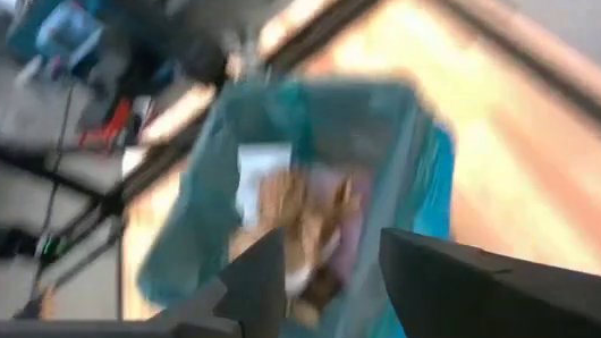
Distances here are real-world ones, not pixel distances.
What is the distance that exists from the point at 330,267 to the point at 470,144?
253 millimetres

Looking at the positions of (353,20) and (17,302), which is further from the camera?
(17,302)

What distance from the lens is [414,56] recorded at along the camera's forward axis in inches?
21.66

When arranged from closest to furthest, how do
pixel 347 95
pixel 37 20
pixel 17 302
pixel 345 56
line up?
pixel 347 95 < pixel 345 56 < pixel 37 20 < pixel 17 302

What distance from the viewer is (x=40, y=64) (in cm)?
248.5

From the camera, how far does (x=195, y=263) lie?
0.323 metres

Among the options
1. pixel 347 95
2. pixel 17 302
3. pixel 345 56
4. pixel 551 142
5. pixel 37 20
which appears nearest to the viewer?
pixel 347 95

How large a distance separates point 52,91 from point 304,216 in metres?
3.148

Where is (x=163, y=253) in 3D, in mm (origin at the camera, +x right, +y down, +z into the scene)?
(-113, 70, 300)

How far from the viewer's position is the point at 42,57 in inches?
92.44

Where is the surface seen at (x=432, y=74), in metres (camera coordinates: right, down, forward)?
(0.185, -0.132, 0.517)

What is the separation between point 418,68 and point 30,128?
4606 millimetres

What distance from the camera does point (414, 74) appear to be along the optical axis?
535 millimetres

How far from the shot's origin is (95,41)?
2291 mm

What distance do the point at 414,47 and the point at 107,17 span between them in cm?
235.3

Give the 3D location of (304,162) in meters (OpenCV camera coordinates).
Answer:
(0.004, -0.006, 0.344)

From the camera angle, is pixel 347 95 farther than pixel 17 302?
No

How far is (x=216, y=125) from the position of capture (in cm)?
34.7

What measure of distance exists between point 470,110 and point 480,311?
1.477 ft

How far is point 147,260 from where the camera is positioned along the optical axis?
0.960 feet

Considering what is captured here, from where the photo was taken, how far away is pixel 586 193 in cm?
35.5

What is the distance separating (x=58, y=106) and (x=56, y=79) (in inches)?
53.02

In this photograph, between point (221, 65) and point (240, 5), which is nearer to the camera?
point (221, 65)
